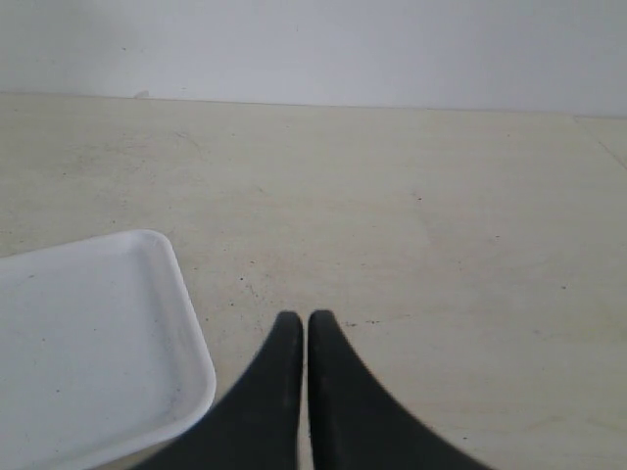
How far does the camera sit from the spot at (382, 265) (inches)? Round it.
That's 16 in.
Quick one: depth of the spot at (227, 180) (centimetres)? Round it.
That's 51 cm.
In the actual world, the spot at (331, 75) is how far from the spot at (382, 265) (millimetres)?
Around 336 mm, point to point.
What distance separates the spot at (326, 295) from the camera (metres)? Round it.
0.38 m, roughly.
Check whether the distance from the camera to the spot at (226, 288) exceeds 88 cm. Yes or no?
No.
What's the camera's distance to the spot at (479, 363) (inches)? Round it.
Roughly 13 in.
